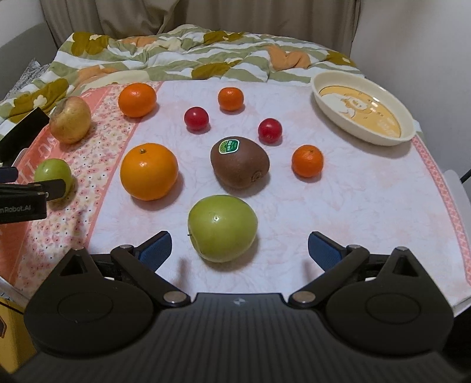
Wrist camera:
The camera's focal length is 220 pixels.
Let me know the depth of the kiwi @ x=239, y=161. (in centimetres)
20.2
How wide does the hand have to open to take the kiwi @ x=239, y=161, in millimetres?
51
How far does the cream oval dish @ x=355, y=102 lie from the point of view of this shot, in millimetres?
343
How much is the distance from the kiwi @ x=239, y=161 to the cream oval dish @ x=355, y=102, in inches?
11.2
